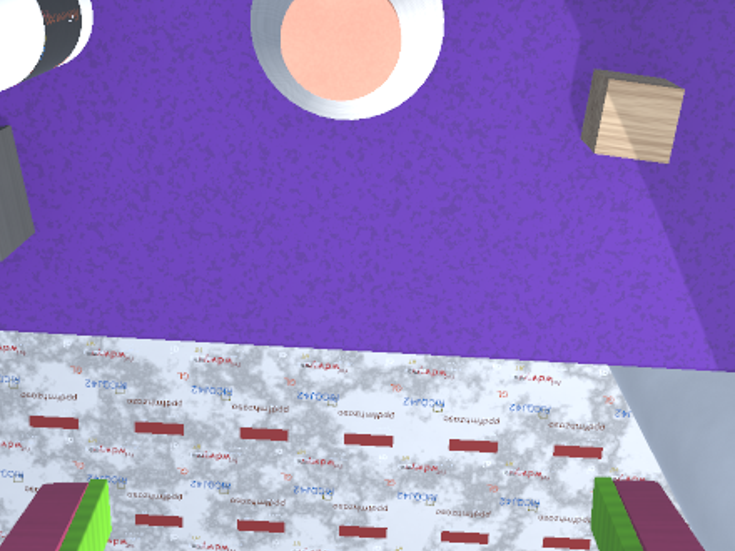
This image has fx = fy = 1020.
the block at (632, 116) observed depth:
14.5 inches
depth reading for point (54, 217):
16.3 inches
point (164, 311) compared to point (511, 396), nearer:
point (164, 311)
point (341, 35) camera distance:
9.8 inches
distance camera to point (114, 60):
15.4 inches
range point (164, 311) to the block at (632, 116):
8.0 inches
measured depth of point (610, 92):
14.4 inches
